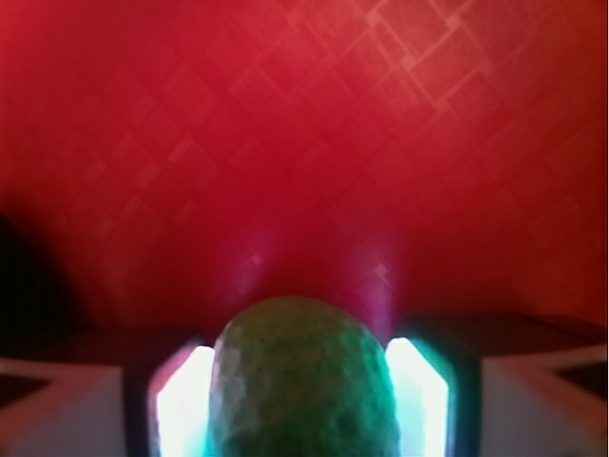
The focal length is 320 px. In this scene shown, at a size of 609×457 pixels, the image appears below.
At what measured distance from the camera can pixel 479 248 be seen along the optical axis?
0.07 metres
